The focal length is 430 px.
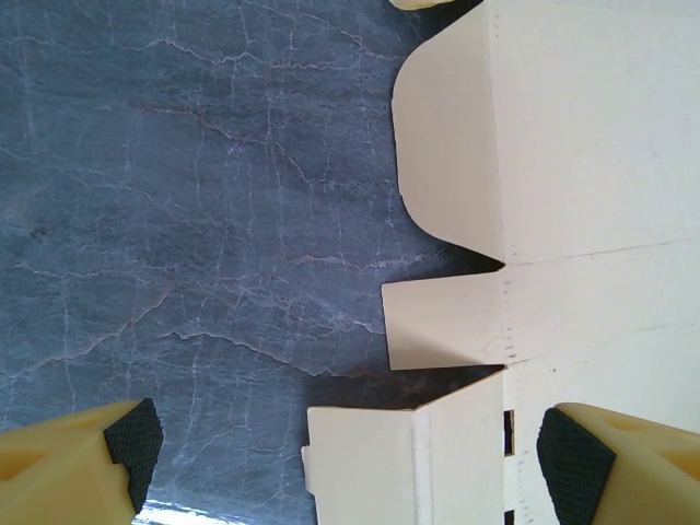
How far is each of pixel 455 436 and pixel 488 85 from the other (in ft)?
0.44

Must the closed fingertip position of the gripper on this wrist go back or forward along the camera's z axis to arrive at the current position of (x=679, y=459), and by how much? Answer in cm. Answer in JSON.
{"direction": "back", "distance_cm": 2.3}

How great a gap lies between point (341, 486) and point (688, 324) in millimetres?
199

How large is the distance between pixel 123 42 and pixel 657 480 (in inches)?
6.91

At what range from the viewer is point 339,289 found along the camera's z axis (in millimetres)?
167

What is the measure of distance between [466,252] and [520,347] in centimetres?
4.6

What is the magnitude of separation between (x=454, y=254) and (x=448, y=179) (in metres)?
0.03

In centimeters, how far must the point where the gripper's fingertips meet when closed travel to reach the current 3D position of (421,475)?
6.3

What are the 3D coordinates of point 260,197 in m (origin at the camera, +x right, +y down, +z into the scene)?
(-0.030, -0.024, 0.156)

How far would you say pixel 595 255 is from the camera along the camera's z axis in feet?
0.64

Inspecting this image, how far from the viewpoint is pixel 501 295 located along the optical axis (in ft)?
0.58

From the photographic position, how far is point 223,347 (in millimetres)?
153

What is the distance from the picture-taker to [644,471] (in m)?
0.06

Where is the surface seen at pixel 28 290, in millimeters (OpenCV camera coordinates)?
(-99, 8, 133)

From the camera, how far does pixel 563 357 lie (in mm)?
191

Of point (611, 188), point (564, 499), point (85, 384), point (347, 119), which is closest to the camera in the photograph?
point (564, 499)

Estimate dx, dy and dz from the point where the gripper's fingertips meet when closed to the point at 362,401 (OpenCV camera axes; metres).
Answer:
(0.006, 0.020, 0.077)

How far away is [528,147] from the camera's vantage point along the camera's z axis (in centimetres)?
17.7

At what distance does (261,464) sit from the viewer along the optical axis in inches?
6.23

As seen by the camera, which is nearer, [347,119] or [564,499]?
[564,499]

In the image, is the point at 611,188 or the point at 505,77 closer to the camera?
the point at 505,77

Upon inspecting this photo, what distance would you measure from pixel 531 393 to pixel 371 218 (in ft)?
0.34

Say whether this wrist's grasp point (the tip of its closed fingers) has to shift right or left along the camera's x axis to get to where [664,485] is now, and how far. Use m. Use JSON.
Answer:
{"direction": "right", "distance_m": 0.044}

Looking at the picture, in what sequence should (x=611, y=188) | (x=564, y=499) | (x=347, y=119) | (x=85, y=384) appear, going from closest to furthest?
(x=564, y=499) < (x=85, y=384) < (x=347, y=119) < (x=611, y=188)

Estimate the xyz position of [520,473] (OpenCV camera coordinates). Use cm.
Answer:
(7.5, 9.0, 18.2)

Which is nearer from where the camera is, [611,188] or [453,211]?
[453,211]

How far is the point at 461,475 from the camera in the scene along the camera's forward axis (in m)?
0.15
